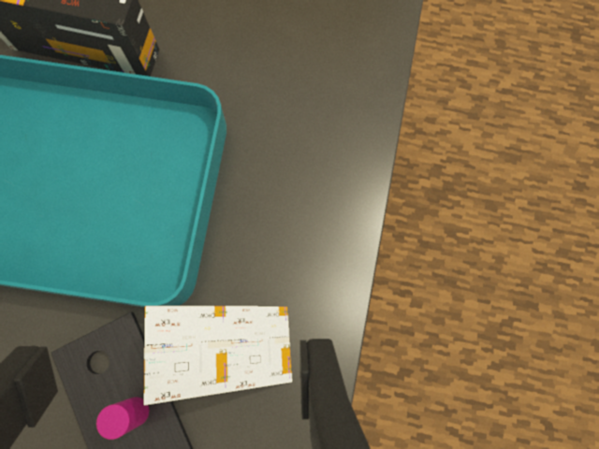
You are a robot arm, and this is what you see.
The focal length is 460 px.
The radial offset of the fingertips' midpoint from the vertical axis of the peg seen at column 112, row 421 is 4.7 inches.
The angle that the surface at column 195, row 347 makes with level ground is 44 deg.
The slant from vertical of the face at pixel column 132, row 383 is 90 deg.
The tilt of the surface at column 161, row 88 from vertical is 0 deg.
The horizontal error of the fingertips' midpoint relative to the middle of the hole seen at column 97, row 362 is 5.8 inches.
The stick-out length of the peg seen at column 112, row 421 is 2.2 inches.
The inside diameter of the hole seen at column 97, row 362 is 0.9 inches.
